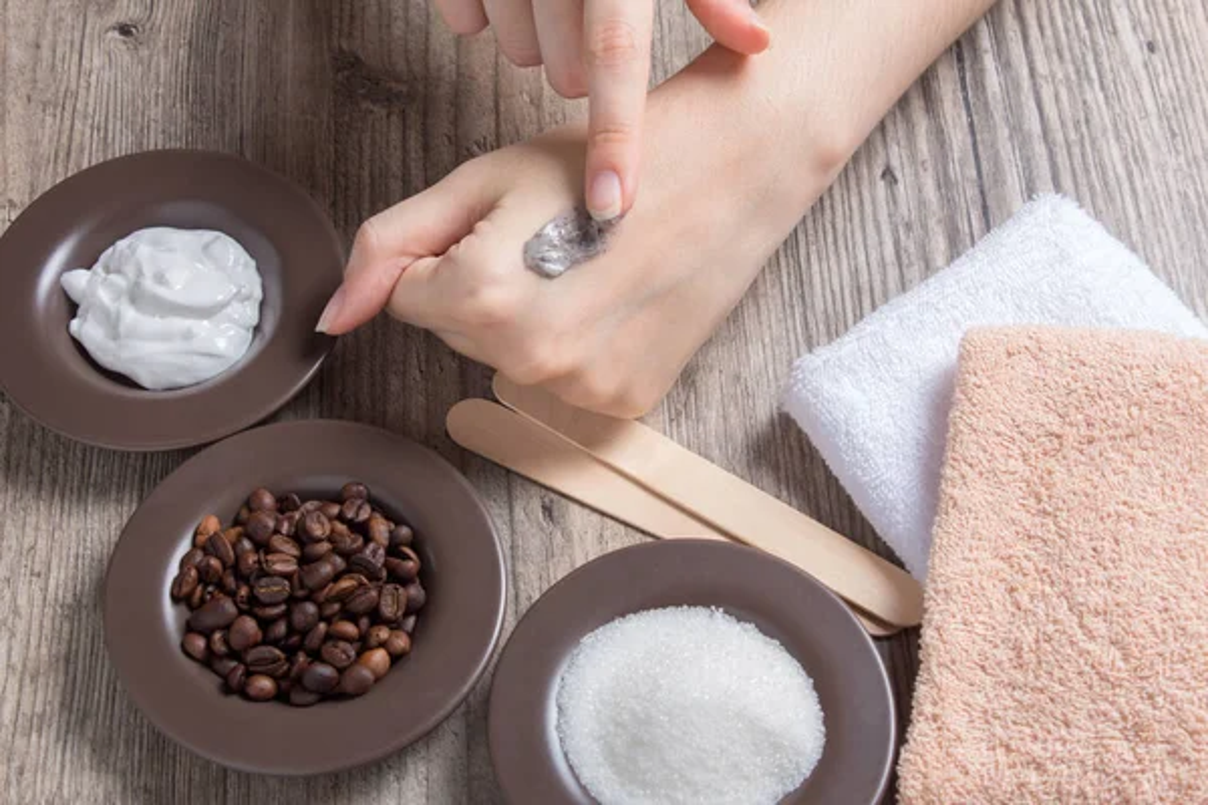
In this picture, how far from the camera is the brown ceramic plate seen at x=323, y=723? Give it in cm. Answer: Roughly 54.2cm.
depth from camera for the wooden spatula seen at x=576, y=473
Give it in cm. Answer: Roughly 59.8cm.
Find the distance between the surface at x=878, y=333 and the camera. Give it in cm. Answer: Roughly 59.8cm.
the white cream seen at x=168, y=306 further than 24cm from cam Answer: Yes.
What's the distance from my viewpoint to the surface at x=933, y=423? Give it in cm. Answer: Roughly 58.9cm.
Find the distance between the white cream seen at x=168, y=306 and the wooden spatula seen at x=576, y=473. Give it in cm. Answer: Roughly 13.2cm.
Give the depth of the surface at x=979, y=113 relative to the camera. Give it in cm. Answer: Roughly 64.5cm.
